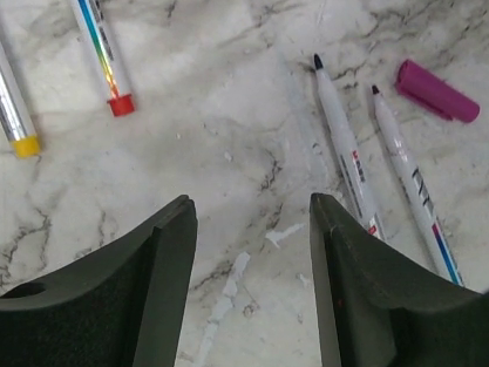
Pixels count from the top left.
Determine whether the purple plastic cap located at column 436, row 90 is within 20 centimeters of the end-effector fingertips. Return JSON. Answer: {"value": true}
